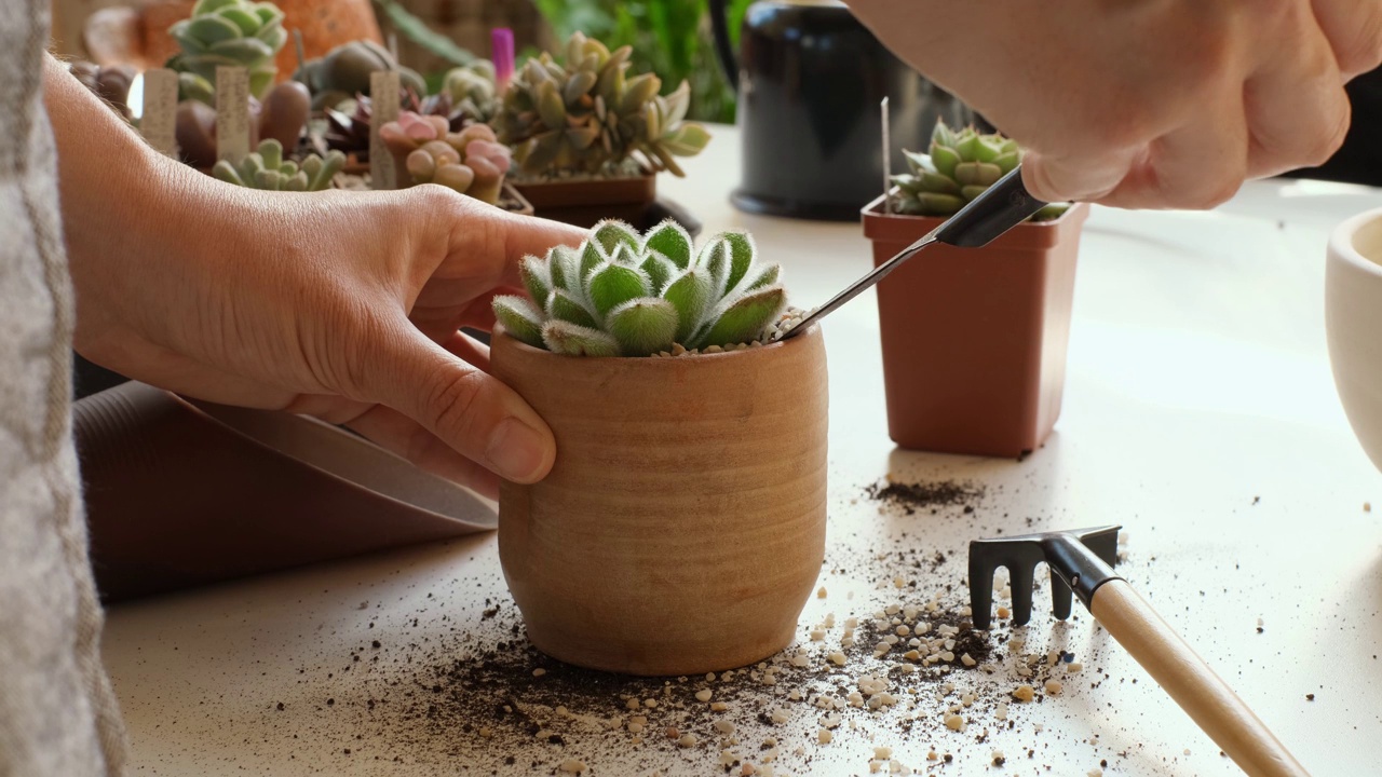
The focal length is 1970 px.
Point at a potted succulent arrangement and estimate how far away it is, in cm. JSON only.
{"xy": [662, 453], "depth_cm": 48.5}
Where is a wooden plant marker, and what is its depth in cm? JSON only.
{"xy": [376, 122], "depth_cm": 80.5}
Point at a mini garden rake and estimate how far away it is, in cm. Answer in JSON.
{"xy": [1129, 630], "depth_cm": 48.2}
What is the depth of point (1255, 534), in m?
0.594
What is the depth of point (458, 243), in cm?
57.3
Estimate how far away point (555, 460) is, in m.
0.495
